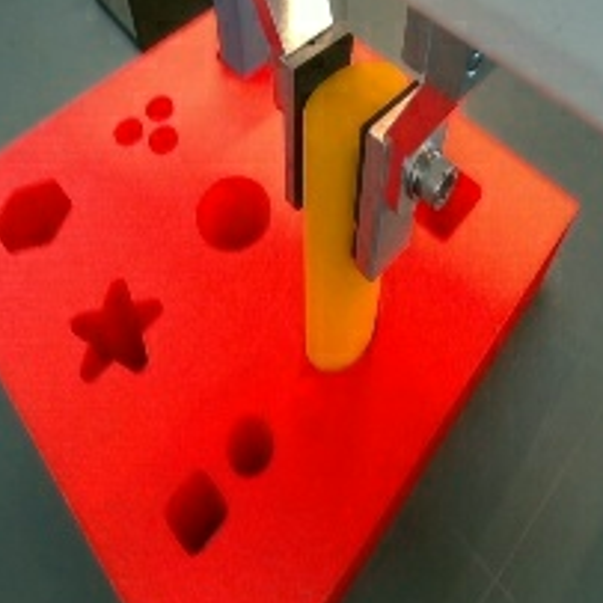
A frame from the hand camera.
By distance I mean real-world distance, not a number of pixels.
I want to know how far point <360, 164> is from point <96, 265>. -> ~136 millimetres
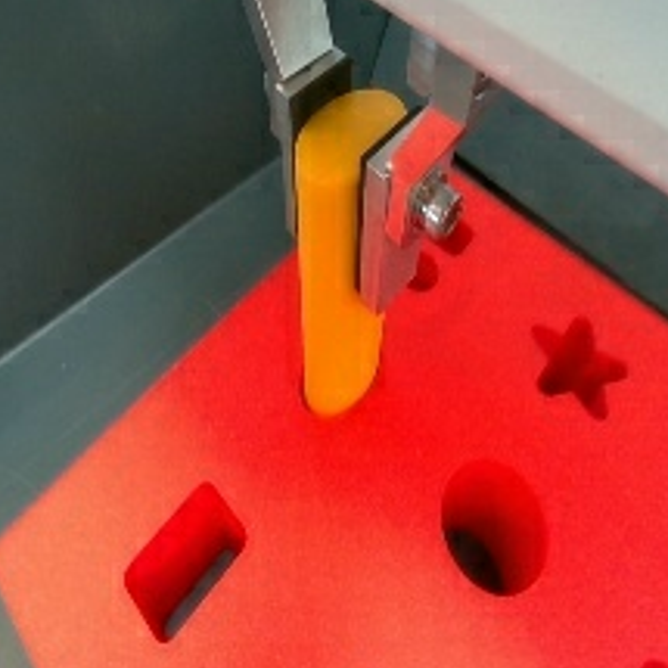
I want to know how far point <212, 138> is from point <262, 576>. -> ~202 millimetres
